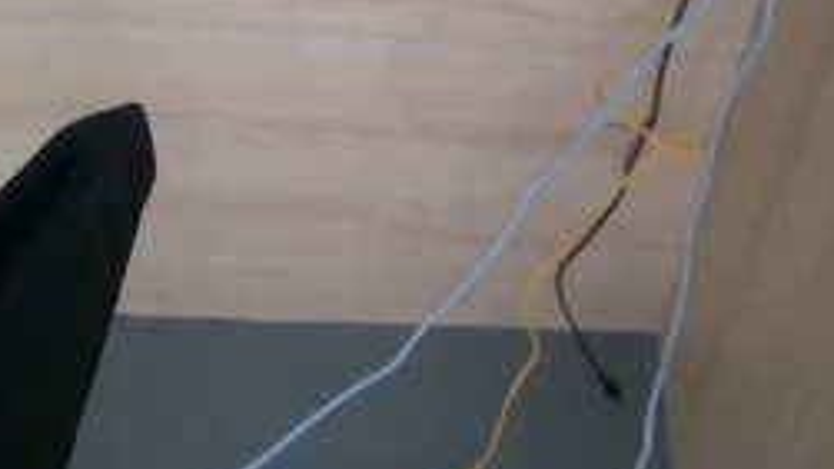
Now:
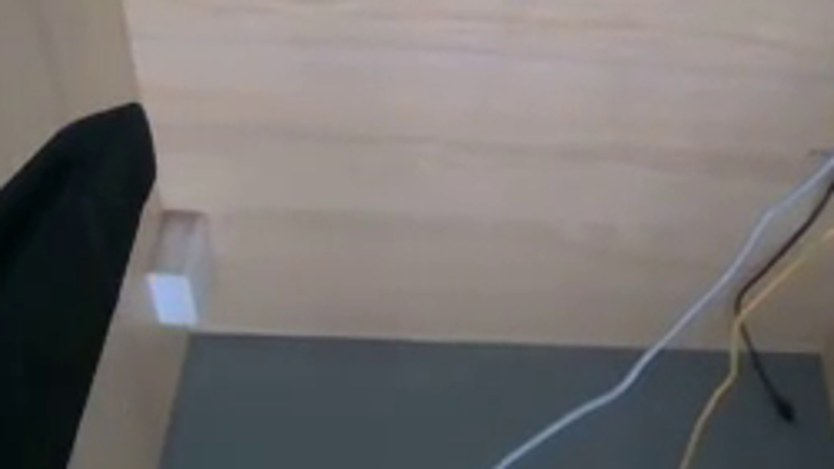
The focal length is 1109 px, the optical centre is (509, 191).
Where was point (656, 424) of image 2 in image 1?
[479, 401]
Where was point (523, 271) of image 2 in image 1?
[339, 247]
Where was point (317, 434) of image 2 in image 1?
[140, 407]
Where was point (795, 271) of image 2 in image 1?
[612, 248]
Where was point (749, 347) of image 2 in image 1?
[571, 325]
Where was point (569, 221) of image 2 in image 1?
[375, 196]
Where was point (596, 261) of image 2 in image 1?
[410, 237]
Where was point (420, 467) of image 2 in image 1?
[238, 441]
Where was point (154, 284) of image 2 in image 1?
out of view
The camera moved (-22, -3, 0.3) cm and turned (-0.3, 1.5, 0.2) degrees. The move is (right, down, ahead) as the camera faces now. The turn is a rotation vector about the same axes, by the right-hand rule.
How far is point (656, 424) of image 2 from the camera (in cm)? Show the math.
Match in image 1: (479, 401)
Lens distortion: small
Corrected for the turn = (479, 401) rotated by (0.3, -1.5, -0.2) degrees = (451, 395)
Parallax in x = 451 - 656 = -205 px
Pixels from centre = 451 - 509 = -58 px
Depth = (focal length × move right - pixels from centre × move ahead) / parallax = (1109 × (-22) - (-58) × 0.3) / (-205) = (-24398 - (-17.4)) / (-205) = -24380.6 / (-205) = 118.9 cm
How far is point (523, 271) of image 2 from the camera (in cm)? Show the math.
Match in image 1: (339, 247)
Lens distortion: small
Corrected for the turn = (339, 247) rotated by (0.3, -1.5, -0.2) degrees = (309, 242)
Parallax in x = 309 - 523 = -214 px
Pixels from centre = 309 - 509 = -200 px
Depth = (focal length × move right - pixels from centre × move ahead) / parallax = (1109 × (-22) - (-200) × 0.3) / (-214) = (-24398 - (-60)) / (-214) = -24338 / (-214) = 113.7 cm
